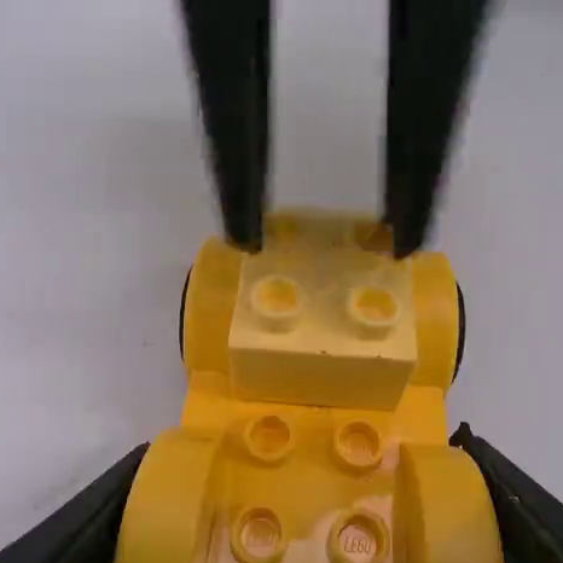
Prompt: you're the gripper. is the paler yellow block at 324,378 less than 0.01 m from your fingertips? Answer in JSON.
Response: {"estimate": false}

